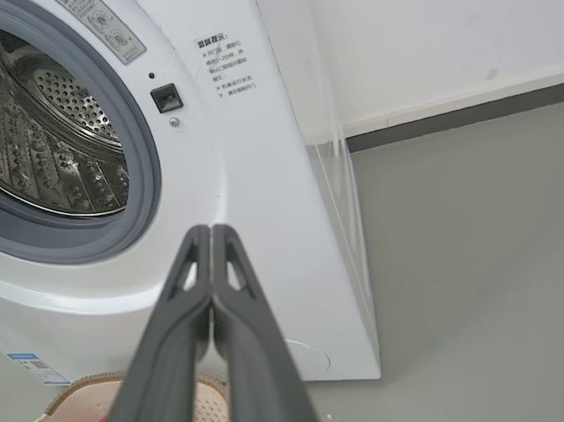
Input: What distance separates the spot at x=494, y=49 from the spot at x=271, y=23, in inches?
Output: 28.2 inches.
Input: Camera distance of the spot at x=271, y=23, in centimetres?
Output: 31.0 centimetres.
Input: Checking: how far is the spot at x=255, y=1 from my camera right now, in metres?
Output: 0.276 metres.
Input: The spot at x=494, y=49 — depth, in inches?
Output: 34.3 inches.
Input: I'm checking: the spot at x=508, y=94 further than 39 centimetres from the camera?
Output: Yes.
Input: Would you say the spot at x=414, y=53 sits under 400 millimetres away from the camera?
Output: No.
